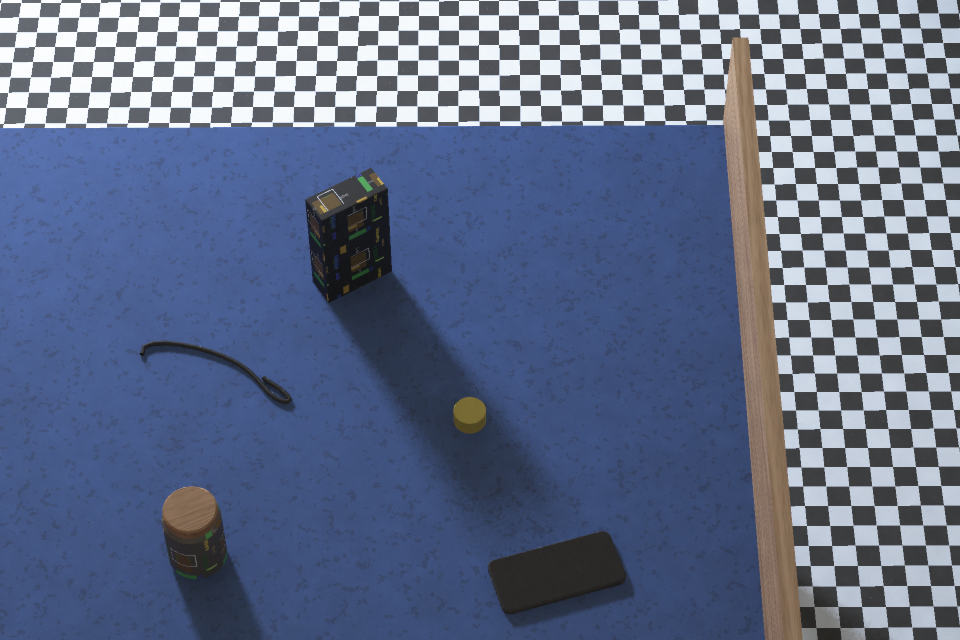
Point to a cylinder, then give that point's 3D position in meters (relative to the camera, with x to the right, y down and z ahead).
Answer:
(469,415), at (-0.012, 0.112, 2.965)

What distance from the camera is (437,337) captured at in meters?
3.060

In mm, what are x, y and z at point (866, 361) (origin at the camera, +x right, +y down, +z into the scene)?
(636, 68, 4148)

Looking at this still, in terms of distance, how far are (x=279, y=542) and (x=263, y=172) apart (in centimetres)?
55.2

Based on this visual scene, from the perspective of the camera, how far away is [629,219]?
124.72 inches

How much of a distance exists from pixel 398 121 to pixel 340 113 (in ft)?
0.344

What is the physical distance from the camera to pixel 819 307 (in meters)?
4.214

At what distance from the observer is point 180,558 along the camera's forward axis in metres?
2.822

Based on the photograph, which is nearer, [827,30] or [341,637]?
[341,637]

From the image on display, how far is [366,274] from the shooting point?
3.093 metres

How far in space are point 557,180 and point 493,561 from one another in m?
0.573

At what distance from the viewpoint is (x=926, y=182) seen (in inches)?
172.21

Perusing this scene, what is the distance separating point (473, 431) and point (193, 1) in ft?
6.179

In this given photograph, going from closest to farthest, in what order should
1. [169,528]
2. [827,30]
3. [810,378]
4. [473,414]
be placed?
[169,528] < [473,414] < [810,378] < [827,30]

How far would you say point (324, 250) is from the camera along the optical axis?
3.007 meters

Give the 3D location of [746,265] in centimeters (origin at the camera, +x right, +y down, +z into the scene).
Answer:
(31.6, -6.5, 299.1)

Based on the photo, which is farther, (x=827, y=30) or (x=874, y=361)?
(x=827, y=30)

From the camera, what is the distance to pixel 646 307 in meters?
3.086
